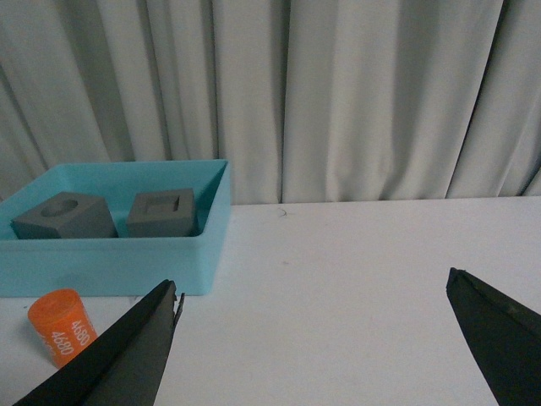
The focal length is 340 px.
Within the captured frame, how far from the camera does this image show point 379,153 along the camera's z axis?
630 millimetres

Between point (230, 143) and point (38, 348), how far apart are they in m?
0.396

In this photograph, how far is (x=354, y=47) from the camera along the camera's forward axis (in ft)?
1.681

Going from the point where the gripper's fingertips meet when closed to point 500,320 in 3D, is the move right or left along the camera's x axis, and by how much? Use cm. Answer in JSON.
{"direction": "right", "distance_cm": 4.7}

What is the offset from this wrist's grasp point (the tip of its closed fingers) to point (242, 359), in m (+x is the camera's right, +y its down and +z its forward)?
(-0.041, 0.152, 0.283)

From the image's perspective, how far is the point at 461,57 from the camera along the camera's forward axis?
514 millimetres

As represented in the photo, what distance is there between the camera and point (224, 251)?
21.75 inches

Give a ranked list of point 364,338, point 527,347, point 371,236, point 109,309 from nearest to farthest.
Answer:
point 527,347, point 364,338, point 109,309, point 371,236

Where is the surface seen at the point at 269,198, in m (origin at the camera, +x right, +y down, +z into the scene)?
(-0.003, -0.017, 0.671)

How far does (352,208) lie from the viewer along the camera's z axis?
2.157ft

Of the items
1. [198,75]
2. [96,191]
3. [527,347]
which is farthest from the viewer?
[96,191]

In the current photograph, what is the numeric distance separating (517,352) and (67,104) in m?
0.645

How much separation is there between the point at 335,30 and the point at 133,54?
0.992ft

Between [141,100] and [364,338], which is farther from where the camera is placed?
[141,100]

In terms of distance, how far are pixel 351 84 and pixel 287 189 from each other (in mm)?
221

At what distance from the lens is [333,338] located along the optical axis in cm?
40.4

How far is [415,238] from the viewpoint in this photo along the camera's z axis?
56.9 cm

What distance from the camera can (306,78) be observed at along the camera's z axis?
0.525m

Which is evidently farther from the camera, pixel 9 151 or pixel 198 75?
pixel 9 151

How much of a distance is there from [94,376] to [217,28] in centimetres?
51.4

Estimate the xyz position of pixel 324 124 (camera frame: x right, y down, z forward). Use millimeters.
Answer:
(90, -140, 571)

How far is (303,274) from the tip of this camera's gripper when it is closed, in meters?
0.411

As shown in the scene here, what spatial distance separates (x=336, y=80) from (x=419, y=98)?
0.494 ft

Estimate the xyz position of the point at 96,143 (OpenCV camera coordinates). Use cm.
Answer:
(-30.8, -11.3, 59.2)

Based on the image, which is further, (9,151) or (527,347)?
(9,151)

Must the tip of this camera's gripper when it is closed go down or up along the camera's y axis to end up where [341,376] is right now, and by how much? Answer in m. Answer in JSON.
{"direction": "down", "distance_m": 0.161}

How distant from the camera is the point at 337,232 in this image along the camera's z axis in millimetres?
592
